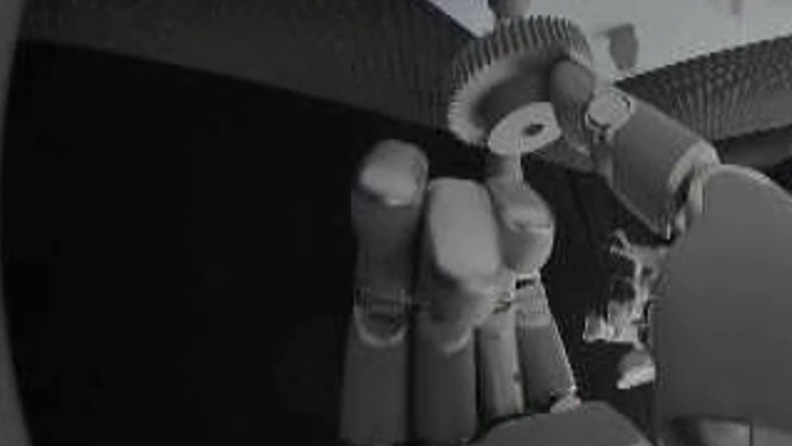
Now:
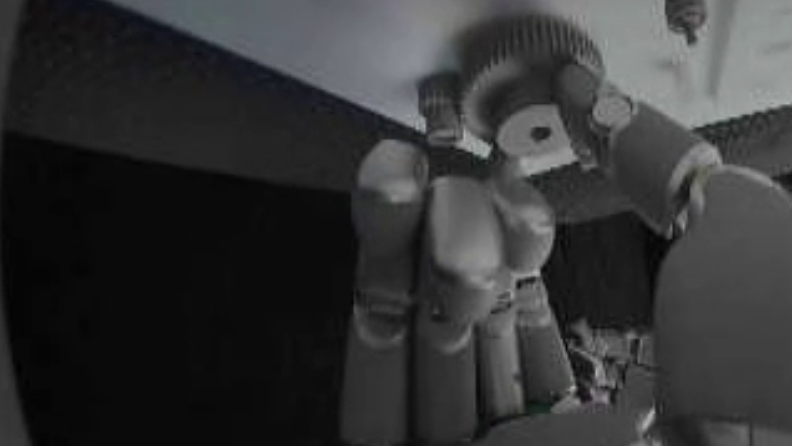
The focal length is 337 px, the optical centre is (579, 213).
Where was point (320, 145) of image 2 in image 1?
[372, 54]
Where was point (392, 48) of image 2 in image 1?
out of view
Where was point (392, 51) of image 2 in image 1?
out of view
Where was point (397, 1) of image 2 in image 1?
out of view
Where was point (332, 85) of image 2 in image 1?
out of view
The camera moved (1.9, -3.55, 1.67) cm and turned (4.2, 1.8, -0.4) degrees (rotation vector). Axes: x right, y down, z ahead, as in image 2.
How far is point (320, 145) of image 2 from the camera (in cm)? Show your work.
Same point in image 1: (372, 54)
Lens distortion: too large to triangulate
Estimated depth ≈ 16.5 cm
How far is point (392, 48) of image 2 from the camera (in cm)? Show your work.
Same point in image 1: out of view, so can't triangulate
Estimated depth ≈ 10.8 cm
